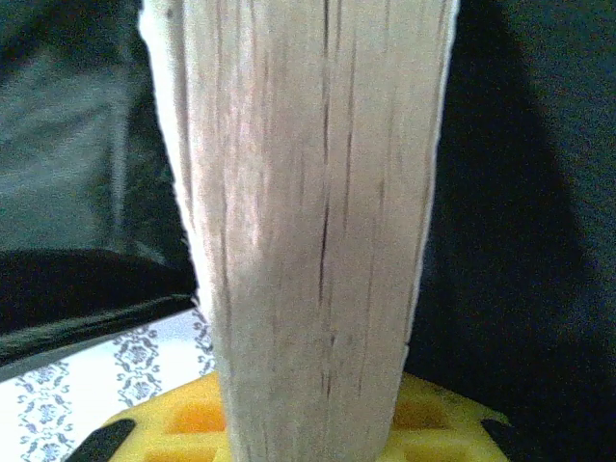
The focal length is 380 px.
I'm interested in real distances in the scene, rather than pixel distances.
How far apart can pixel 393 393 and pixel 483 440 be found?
0.02 m

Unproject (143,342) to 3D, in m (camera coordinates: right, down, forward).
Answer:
(-0.284, 0.193, 0.648)

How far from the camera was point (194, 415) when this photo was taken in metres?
0.06

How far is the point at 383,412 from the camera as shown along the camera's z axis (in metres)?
0.06

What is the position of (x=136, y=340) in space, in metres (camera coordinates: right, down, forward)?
(-0.294, 0.188, 0.644)

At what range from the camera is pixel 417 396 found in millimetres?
67

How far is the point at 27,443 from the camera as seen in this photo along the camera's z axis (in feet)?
1.85

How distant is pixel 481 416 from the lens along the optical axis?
62mm

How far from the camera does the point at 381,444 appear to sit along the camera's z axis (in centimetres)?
5.7

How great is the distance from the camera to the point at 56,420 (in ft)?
1.91

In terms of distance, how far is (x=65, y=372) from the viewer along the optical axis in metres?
0.59

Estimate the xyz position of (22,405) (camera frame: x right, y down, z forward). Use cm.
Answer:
(-43.3, 26.5, 56.7)

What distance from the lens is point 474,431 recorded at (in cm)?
5.8

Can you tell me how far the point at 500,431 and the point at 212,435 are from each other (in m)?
0.04
